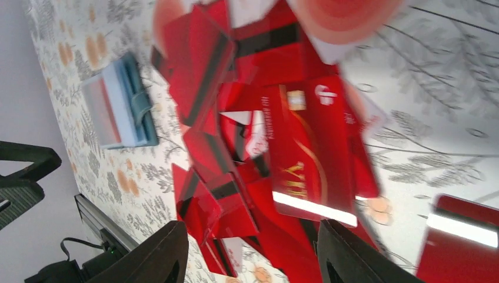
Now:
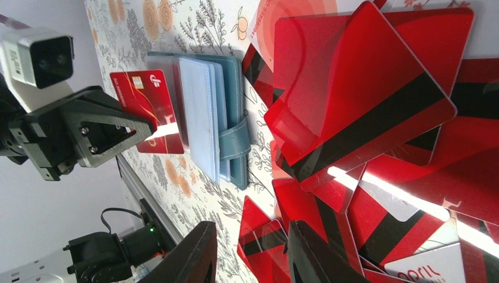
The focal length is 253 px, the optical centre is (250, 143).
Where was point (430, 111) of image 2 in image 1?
[228, 49]
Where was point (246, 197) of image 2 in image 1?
[172, 164]
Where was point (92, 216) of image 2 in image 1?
hidden
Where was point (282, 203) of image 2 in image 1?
[190, 150]
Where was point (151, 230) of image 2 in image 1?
[111, 252]
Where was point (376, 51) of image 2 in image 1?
[203, 28]
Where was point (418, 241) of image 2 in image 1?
[252, 129]
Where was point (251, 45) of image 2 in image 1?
[153, 47]
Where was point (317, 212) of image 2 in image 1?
[207, 144]
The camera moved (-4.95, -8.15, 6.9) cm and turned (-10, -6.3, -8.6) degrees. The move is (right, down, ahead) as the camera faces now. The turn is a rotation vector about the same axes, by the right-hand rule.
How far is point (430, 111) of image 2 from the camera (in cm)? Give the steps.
Match in image 1: (228, 49)
Lens distortion: small
Without the rotation = (228, 49) rotated by (10, 6.3, 8.6) degrees = (274, -5)
Shift in x = 274 − 430 = -156 px
Pixels from centre = 274 − 250 = 24 px
Depth = (focal length × move right − pixels from centre × move ahead) ÷ shift = (253 × (-4.95) − 24 × 6.9) ÷ (-156) = (-1252.35 − 165.6) ÷ (-156) = -1417.95 ÷ (-156) = 9.1 cm
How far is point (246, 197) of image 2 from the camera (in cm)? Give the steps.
Match in image 1: (172, 164)
Lens distortion: small
Without the rotation = (172, 164) rotated by (10, 6.3, 8.6) degrees = (202, 110)
Shift in y = 110 − 197 = -87 px
Pixels from centre = 110 − 143 = -33 px
Depth = (focal length × move down − pixels from centre × move ahead) ÷ shift = (253 × (-8.15) − (-33) × 6.9) ÷ (-87) = (-2061.95 − (-227.7)) ÷ (-87) = -1834.25 ÷ (-87) = 21.1 cm
